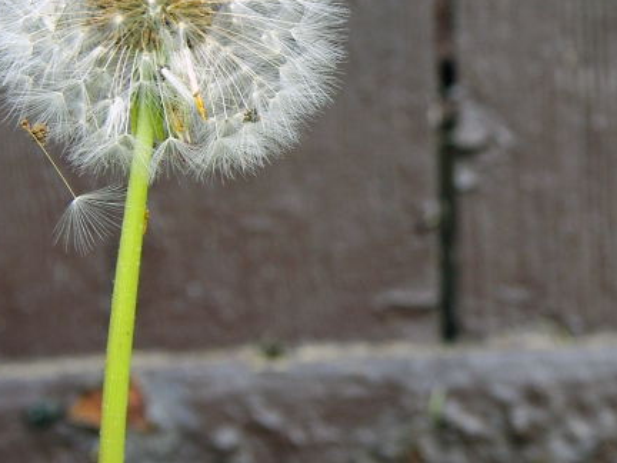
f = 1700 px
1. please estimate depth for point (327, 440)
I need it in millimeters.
The camera is 302 mm from point (327, 440).
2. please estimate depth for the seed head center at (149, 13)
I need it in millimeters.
The camera is 212 mm from the seed head center at (149, 13).
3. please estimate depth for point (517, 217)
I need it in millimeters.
The camera is 320 mm from point (517, 217).
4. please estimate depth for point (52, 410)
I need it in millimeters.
The camera is 301 mm from point (52, 410).
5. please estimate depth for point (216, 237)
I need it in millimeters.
The camera is 319 mm from point (216, 237).
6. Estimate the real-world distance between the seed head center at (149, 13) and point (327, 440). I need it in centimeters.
They're about 11.3 cm apart.
